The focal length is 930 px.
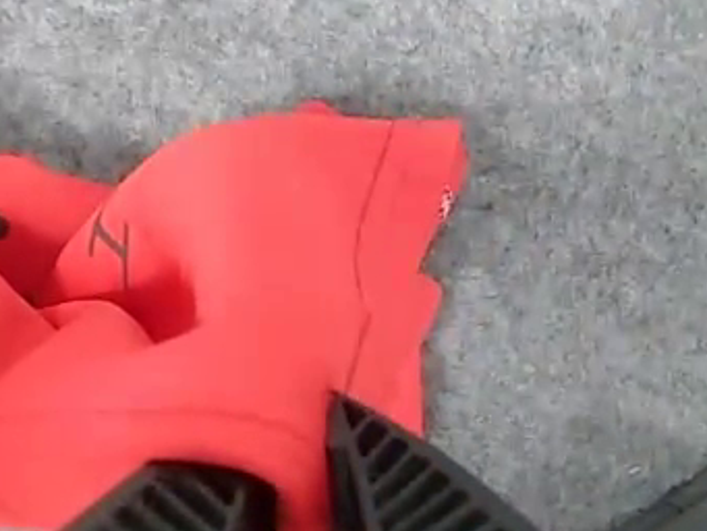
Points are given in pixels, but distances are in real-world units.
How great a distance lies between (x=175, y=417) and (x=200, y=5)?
164mm

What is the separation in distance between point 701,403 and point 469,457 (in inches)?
3.03

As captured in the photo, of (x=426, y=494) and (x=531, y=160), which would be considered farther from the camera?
(x=531, y=160)

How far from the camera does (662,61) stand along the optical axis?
0.283 m

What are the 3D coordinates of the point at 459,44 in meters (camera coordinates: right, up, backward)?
(0.031, 0.064, -0.271)

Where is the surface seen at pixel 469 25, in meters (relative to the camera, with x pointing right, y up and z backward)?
(0.034, 0.070, -0.271)

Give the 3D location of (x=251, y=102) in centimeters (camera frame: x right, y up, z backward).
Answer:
(-2.8, 4.5, -26.1)

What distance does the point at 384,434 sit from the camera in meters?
0.125

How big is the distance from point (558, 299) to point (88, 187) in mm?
141

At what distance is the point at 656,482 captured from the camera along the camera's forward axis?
0.290 meters

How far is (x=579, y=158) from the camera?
0.280 meters

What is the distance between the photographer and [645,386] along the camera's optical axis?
28.8 centimetres

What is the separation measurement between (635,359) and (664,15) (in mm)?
105

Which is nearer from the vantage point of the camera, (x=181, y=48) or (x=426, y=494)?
(x=426, y=494)

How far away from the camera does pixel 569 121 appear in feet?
0.913

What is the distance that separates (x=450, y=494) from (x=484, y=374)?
0.173 m

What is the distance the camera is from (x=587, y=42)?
278 millimetres

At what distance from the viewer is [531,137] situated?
0.907 ft

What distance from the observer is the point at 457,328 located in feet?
0.903
